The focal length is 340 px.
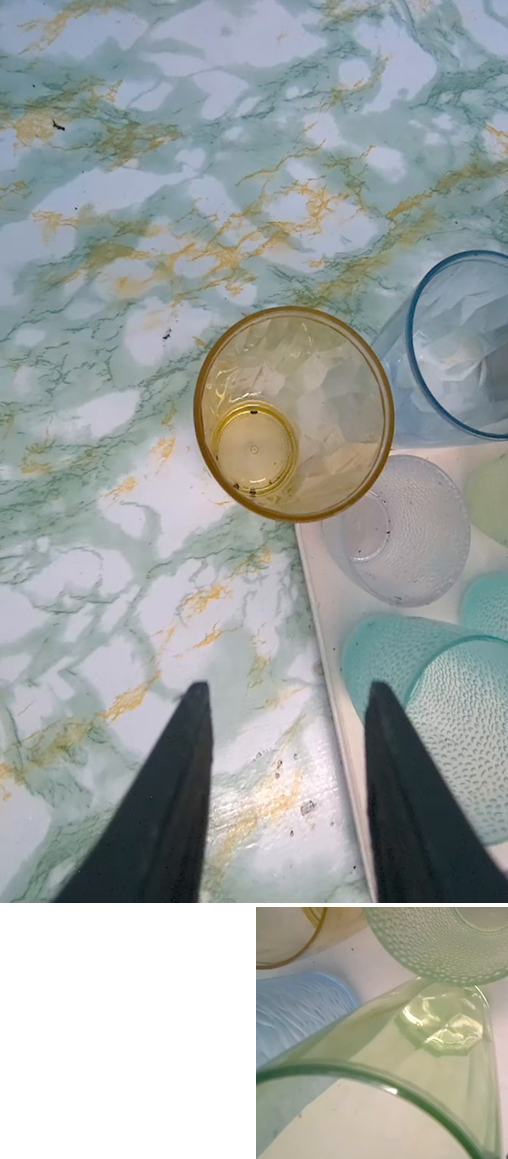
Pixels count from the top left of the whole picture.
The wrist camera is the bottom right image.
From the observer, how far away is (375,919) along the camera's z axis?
0.126 m

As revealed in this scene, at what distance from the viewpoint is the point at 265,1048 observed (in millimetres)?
168

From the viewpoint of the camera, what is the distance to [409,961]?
12.7 centimetres

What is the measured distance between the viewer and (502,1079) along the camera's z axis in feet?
0.739

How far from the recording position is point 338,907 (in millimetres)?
161

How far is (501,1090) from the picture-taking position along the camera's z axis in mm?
228

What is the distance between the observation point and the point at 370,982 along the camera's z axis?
0.245 m
